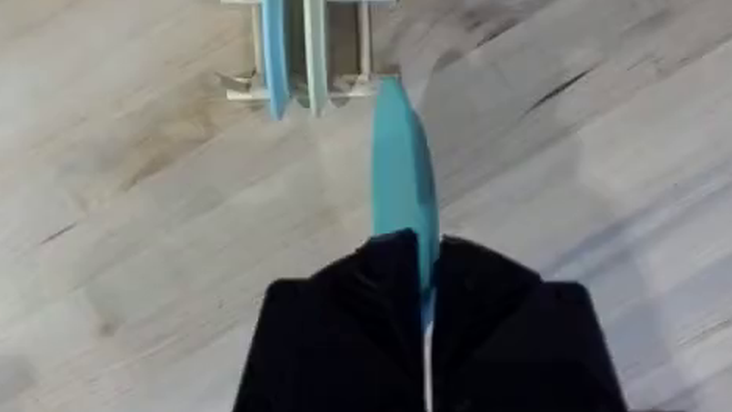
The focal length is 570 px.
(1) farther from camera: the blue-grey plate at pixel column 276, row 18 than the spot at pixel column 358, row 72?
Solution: No
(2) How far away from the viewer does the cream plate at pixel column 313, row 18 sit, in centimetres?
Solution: About 31.7 centimetres.
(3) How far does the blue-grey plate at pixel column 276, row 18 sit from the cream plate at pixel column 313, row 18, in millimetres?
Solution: approx 21 millimetres
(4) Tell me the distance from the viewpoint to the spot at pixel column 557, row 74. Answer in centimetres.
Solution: I'd estimate 41.9 centimetres.
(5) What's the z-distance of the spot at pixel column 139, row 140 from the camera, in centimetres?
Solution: It's about 45.8 centimetres away.
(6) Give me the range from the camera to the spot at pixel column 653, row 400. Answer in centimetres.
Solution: Around 44.4 centimetres.
